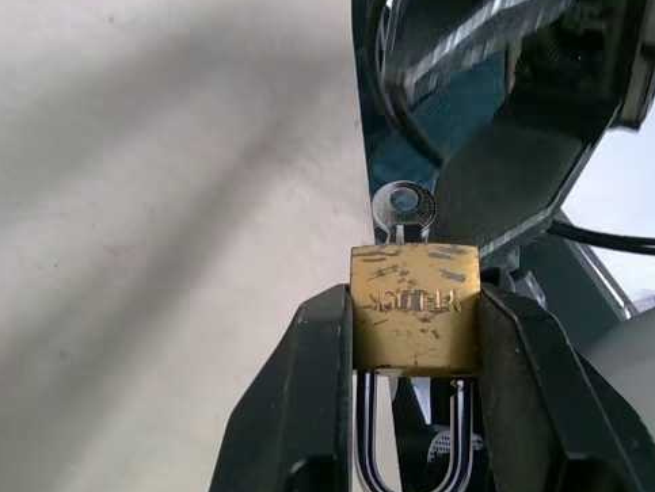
1. in the picture how much farther away point <57, 312> is than the small gold-coloured brass padlock near <412, 308>
No need to be exact. Answer in a sentence.
I'd say 7 cm.
2. Is point <574, 405> nearer than 10 cm to the camera or not? Yes or no?
Yes
3. What's the camera's distance to point <82, 54>? No need to be exact. Answer in a sentence.
It's 21 cm away.
